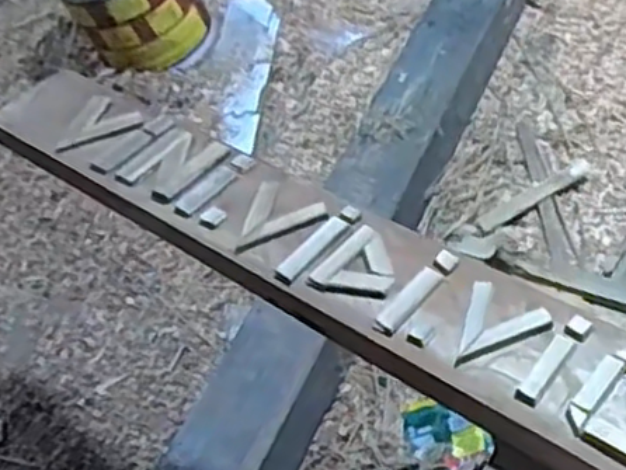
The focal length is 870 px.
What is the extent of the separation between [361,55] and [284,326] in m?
0.552

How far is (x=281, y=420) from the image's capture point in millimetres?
874

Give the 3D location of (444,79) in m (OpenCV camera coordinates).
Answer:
(0.177, -0.208, 1.157)

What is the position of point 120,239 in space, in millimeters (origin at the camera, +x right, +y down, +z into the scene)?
(-252, 7, 1206)

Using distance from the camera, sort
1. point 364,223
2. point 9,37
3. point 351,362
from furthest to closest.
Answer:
1. point 9,37
2. point 351,362
3. point 364,223

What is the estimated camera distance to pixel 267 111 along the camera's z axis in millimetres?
1300

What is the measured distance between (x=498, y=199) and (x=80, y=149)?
1.830 feet

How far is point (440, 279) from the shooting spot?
0.525 metres

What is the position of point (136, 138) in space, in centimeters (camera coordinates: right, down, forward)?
(-13.2, -7.4, 69.8)

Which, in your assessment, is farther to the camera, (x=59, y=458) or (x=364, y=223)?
(x=59, y=458)

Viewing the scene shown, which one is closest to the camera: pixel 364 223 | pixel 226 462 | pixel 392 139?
pixel 364 223

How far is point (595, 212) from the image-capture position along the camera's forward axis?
3.433 feet

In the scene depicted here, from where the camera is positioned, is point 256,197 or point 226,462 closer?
point 256,197

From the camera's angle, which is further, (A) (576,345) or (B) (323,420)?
(B) (323,420)

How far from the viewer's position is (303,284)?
0.542m

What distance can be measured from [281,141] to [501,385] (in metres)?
0.838

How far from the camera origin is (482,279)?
0.516 meters

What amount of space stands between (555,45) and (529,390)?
882 millimetres

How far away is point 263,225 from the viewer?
0.596 meters

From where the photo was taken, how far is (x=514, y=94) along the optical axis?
118.4 cm

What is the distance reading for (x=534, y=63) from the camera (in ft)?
3.981

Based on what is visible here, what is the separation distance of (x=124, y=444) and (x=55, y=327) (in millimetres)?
205

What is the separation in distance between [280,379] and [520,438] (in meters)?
0.475
